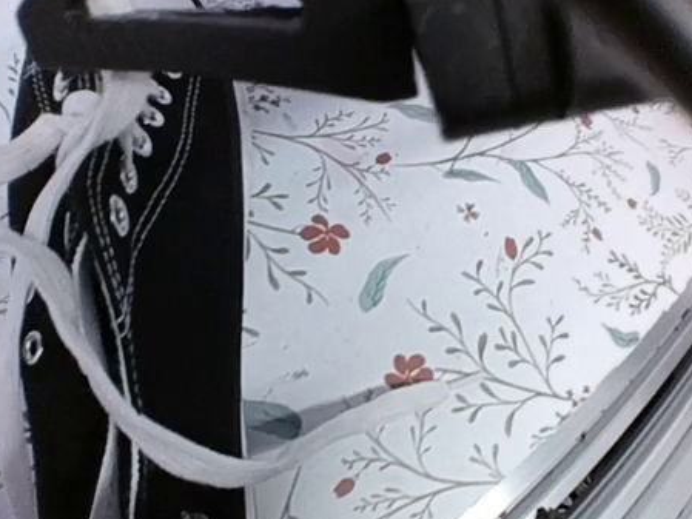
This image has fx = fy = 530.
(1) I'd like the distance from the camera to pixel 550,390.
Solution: I'd estimate 21.0 cm.
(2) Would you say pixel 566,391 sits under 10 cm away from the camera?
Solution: Nope
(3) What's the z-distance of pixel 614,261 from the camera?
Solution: It's 25.1 cm away.
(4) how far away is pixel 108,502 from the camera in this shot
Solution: Roughly 13.8 cm from the viewpoint.
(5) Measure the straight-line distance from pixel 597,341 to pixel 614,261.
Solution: 4.9 cm or so.
